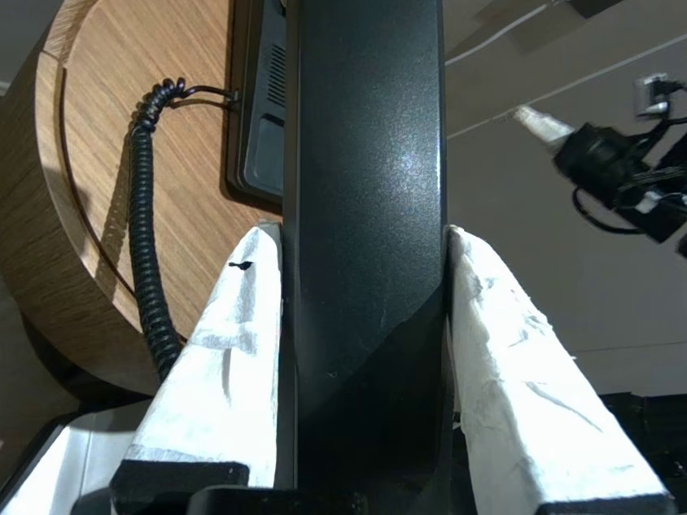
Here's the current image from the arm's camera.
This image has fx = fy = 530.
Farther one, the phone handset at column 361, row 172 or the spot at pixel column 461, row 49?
The spot at pixel column 461, row 49

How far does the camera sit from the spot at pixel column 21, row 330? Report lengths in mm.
Around 807 mm

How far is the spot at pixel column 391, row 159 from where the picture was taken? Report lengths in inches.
Around 4 in

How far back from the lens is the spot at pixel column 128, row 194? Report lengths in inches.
Around 14 in

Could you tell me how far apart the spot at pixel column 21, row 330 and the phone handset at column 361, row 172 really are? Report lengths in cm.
Around 88 cm

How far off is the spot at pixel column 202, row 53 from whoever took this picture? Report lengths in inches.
Around 17 in

